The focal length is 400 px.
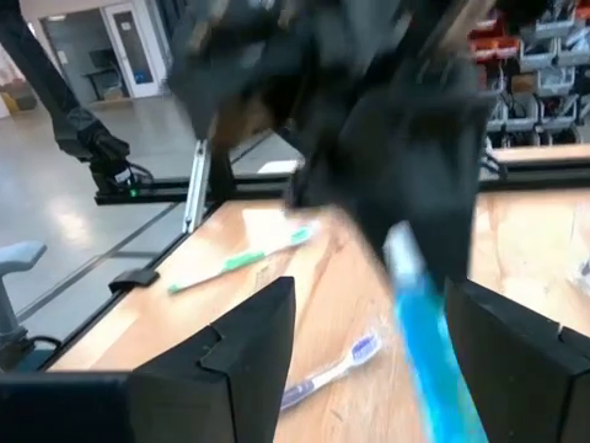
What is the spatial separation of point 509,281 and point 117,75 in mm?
5635

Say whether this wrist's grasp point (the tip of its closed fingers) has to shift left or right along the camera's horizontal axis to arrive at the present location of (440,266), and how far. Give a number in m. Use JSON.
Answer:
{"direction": "right", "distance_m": 0.035}

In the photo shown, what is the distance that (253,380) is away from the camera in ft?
0.230

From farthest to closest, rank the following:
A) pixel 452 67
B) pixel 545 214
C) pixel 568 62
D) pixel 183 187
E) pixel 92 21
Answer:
pixel 92 21 → pixel 568 62 → pixel 183 187 → pixel 545 214 → pixel 452 67

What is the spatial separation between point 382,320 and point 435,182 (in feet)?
0.796

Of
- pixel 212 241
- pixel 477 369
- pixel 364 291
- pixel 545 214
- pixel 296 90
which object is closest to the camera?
pixel 477 369

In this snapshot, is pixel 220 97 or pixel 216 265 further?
pixel 216 265

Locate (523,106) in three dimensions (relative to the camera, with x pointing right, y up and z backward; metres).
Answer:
(1.165, 0.588, -1.922)

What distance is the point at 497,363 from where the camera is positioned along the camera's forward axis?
75mm

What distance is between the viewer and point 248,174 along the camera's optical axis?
2.431ft

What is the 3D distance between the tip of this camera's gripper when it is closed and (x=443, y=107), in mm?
75

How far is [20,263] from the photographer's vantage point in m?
0.728

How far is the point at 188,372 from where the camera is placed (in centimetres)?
5.9

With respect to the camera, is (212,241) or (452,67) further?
(212,241)

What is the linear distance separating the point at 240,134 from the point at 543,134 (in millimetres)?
2216

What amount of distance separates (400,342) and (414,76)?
25.9 cm

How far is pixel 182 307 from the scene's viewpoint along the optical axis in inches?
17.64

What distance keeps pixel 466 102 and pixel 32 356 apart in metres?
0.450

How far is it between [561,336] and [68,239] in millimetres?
2970

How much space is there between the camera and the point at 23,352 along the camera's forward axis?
40.3cm

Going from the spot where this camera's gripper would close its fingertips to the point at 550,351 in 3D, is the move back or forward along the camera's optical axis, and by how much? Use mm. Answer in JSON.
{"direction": "back", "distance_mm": 47}

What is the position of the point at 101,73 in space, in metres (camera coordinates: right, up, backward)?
(-2.360, 1.818, -5.074)

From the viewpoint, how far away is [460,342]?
92mm

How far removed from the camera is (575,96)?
1.811 m

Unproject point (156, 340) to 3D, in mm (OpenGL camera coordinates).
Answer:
(-136, -118, -405)

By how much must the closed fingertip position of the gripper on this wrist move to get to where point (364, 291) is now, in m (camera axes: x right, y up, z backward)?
(0.052, -0.053, -0.300)

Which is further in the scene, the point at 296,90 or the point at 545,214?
the point at 545,214
